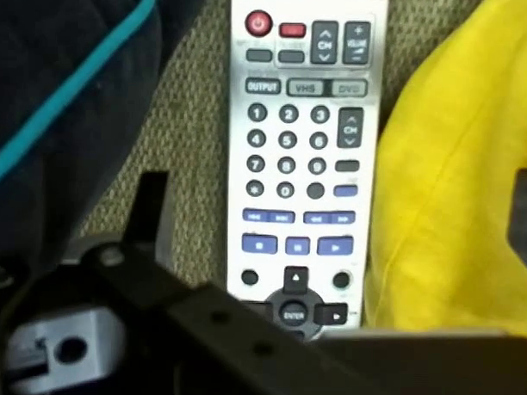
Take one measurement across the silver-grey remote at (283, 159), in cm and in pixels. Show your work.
True size ≈ 5.0 cm
Edge pixels: (227, 155), (375, 166)
Size in pixels = sqrt((375 - 227)^2 + (166 - 155)^2) = 148 px
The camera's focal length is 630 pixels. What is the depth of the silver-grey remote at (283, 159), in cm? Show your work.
Distance = focal length * true size / size in pixels = 630 * 5.0 / 148 = 21.3 cm
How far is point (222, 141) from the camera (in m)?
0.23
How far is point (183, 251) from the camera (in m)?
0.24
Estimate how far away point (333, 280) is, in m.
0.22
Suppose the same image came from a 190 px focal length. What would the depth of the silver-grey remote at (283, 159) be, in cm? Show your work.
Distance = focal length * true size / size in pixels = 190 * 5.0 / 148 = 6.4 cm
